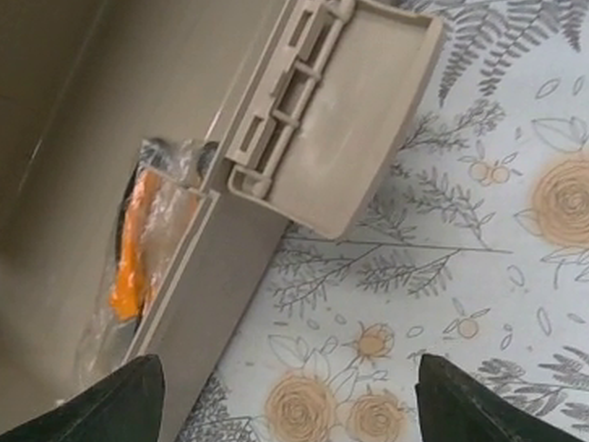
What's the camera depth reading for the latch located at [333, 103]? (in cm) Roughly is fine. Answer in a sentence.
The latch located at [333, 103] lies at roughly 25cm from the camera.
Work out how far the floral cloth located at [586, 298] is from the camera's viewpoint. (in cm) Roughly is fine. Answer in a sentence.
In camera coordinates, the floral cloth located at [586, 298] has a depth of 28cm.
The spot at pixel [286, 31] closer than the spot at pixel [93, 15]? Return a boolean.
true
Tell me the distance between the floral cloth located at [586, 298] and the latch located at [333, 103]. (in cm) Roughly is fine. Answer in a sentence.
A straight line from the floral cloth located at [586, 298] to the latch located at [333, 103] would be 15cm long.
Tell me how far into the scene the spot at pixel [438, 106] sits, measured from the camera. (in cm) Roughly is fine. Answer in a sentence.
Relative to the camera, the spot at pixel [438, 106] sits at a depth of 33cm.
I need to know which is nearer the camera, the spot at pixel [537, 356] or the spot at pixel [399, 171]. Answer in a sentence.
Between the spot at pixel [537, 356] and the spot at pixel [399, 171], the one closer to the camera is the spot at pixel [537, 356].
